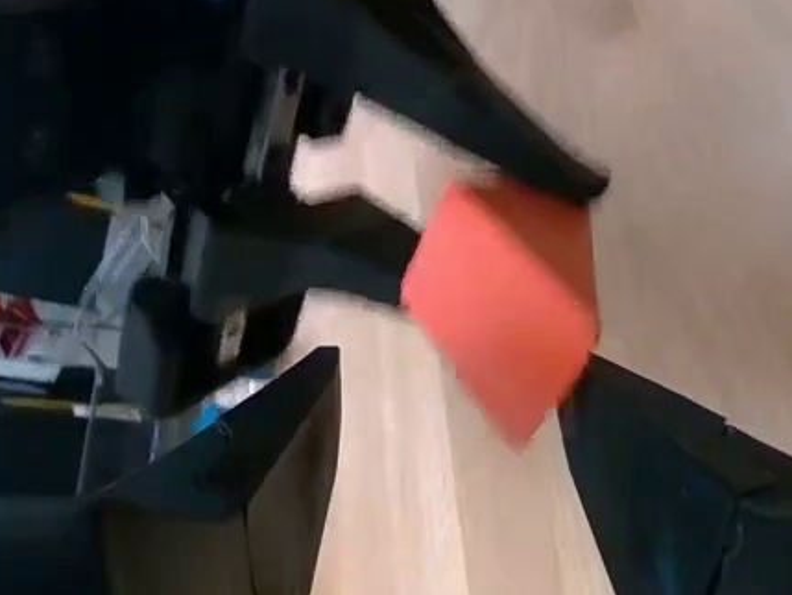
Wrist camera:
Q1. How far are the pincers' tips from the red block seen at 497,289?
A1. ~2.0 centimeters.

